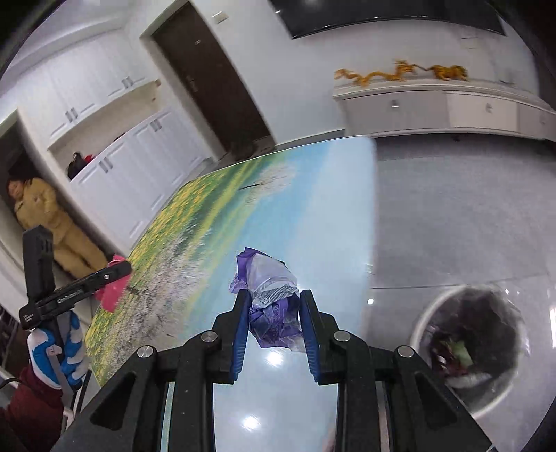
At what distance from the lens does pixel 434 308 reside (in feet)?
0.916

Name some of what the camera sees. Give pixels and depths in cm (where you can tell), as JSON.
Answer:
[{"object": "purple wrapper", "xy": [270, 298], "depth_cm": 11.1}, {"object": "bin", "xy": [469, 347]}]

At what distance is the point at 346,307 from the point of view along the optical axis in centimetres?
16.9

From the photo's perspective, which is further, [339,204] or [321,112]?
[321,112]

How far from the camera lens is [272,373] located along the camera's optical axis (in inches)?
6.13

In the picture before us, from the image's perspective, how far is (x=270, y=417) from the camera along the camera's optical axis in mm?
128

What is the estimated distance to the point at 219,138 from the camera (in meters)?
2.347

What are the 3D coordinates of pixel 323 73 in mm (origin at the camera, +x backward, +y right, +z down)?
(-1017, 307, -1069)

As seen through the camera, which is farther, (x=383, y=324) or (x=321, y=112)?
(x=321, y=112)

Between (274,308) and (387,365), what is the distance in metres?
0.065

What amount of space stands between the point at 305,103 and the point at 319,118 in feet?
0.463

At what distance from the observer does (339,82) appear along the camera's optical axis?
1.029 metres

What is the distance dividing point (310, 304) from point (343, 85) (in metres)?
1.428

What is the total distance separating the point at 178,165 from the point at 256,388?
7.727ft

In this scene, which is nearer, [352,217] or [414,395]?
[414,395]

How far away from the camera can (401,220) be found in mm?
734

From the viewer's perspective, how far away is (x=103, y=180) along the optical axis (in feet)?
4.337

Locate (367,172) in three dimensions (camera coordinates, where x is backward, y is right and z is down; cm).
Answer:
(-27.2, 13.2, -9.9)
